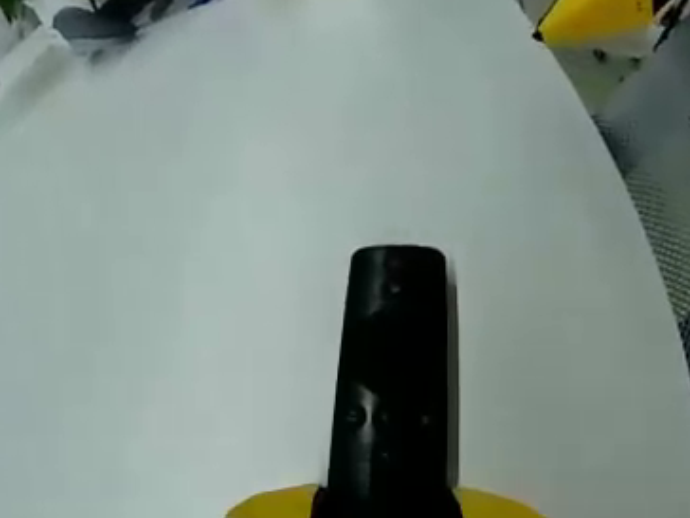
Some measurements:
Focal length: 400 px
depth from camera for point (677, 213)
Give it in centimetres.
16.8 centimetres
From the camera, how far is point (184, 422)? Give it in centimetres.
14.0 centimetres
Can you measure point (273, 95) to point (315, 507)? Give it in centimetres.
24.2 centimetres
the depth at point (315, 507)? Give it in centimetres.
9.0 centimetres
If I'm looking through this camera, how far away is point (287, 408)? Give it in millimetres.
139 millimetres
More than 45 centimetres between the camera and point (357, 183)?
no
